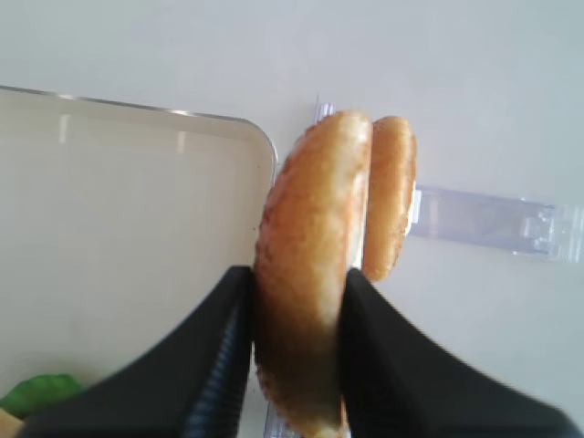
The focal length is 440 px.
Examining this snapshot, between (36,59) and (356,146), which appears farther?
(36,59)

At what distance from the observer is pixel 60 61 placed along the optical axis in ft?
1.04

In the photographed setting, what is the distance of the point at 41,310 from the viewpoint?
32.2 centimetres

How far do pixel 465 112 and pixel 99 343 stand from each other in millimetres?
297

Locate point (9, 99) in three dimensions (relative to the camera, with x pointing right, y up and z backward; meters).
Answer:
(-0.203, 0.075, -0.320)

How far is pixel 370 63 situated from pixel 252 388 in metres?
0.23

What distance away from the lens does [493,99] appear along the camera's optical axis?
0.29 m

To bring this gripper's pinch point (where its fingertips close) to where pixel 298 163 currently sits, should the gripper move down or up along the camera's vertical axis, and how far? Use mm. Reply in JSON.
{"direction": "up", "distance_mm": 35}

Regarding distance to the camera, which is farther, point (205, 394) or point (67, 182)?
point (67, 182)

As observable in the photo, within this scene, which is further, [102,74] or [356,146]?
[102,74]

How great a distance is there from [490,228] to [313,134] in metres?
0.22

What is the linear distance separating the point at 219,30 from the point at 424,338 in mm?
278

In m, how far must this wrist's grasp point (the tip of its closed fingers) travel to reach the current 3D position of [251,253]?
0.19

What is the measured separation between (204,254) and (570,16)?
0.28 m

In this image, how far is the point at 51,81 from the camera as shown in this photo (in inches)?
12.51

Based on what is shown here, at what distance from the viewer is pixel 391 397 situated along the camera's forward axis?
0.06 metres

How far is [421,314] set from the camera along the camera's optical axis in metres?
0.30

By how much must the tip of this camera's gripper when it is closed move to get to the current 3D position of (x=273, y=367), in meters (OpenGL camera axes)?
(-0.005, -0.013, 0.018)

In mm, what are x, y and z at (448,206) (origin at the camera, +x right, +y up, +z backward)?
(101, -1, -294)

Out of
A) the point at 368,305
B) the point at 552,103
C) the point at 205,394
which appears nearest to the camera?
the point at 205,394

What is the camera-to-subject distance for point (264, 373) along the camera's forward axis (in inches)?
4.31

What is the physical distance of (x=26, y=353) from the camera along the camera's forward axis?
1.064 ft

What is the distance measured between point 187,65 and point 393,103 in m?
0.14

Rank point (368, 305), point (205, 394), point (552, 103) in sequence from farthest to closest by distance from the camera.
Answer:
point (552, 103)
point (368, 305)
point (205, 394)

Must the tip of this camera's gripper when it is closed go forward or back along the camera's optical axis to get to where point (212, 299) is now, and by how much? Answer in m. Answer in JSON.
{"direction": "back", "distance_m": 0.025}

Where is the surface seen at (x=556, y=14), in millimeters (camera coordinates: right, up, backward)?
(167, 122, -286)

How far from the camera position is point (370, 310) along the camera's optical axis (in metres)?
0.09
